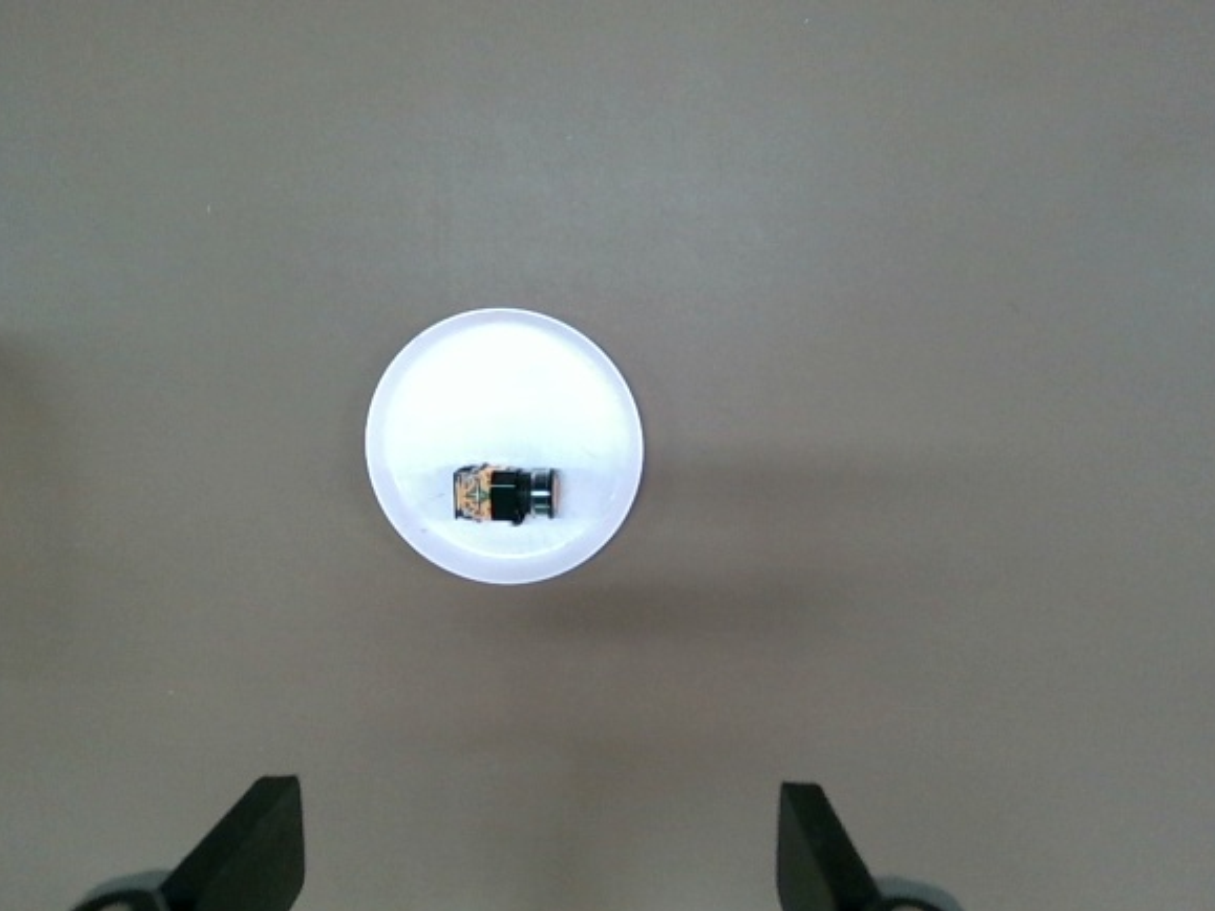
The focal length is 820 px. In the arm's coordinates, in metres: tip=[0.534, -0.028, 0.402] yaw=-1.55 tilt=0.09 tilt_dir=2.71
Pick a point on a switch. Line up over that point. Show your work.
Switch: at (506, 496)
Where the gripper would land: (602, 479)
Error right in the image ≈ -0.062 m
Error up in the image ≈ -0.006 m
Image right, in the arm's axes = (cos(yaw), sin(yaw)) = (cos(-1.55), sin(-1.55)) = (0.021, -1.000)
Image up, in the arm's axes = (-sin(yaw), cos(yaw)) = (1.000, 0.021)
Move = error right · image right + error up · image up = -0.062 · (0.021, -1.000) + (-0.006) · (1.000, 0.021) = (-0.007, 0.062) m
Goal = tip + move = (0.534, -0.028) + (-0.007, 0.062) = (0.527, 0.034) m
Length of the move = √((-0.007)² + 0.062²) = 0.062 m
Lined up before the move (within 0.02 m)? 0.062 ≥ 0.02, so no
